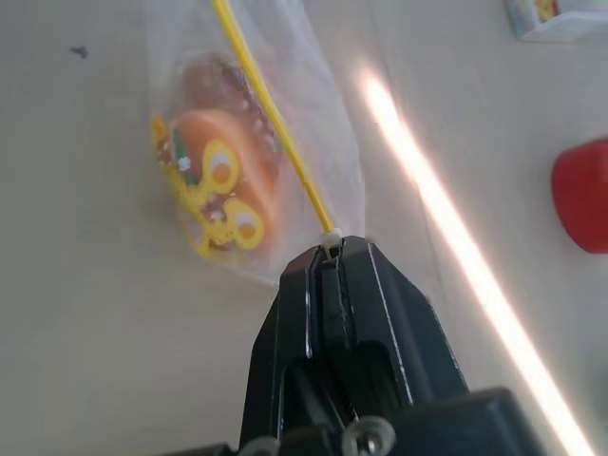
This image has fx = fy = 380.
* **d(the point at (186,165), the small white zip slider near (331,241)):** 0.10 metres
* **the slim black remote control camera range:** can't see any slim black remote control
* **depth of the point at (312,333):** 0.07 metres
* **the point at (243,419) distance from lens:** 0.06 metres
